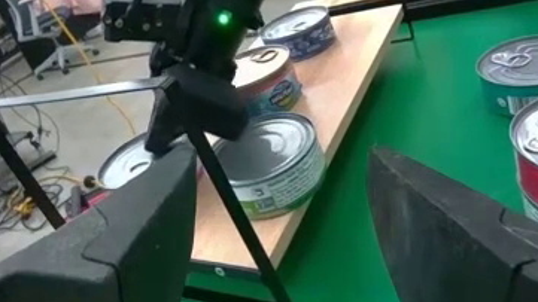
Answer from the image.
Which one is closer to the fingertips here, the silver-lidded tin at (273, 161) or the tuna tin at (267, 84)?
Answer: silver-lidded tin
How far must I push the gripper forward so the fingertips line up with the blue-sided can at (300, 31), in inches? Leave out the unit.
Answer: 17
If I wanted my jaws lined up with the blue-sided can at (300, 31), how far would I slide sideways, in inches?
Answer: 2 right
